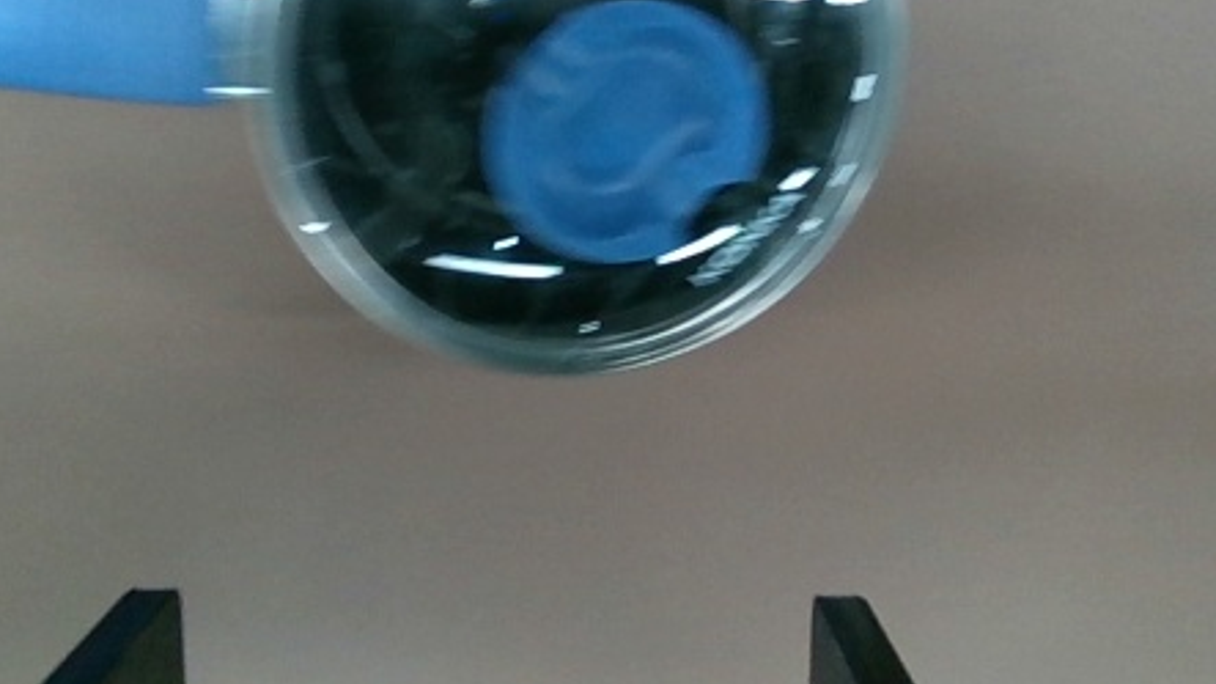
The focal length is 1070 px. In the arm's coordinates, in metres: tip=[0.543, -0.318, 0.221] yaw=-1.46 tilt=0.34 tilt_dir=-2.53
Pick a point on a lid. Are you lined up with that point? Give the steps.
Lid: pixel (413, 64)
Going straight down, the gripper lands at: (442, 250)
Error right in the image: about -0.004 m
Error up in the image: about 0.051 m
Image right, in the arm's axes = (cos(yaw), sin(yaw)) = (cos(-1.46), sin(-1.46)) = (0.111, -0.994)
Image up, in the arm's axes = (-sin(yaw), cos(yaw)) = (0.994, 0.111)
Move = error right * image right + error up * image up = -0.004 * (0.111, -0.994) + 0.051 * (0.994, 0.111) = (0.050, 0.010) m
Goal = tip + move = (0.543, -0.318) + (0.050, 0.010) = (0.593, -0.308) m
Length of the move = sqrt(0.050^2 + 0.010^2) = 0.051 m
Lined up (within 0.02 m)? 0.051 >= 0.02, so no
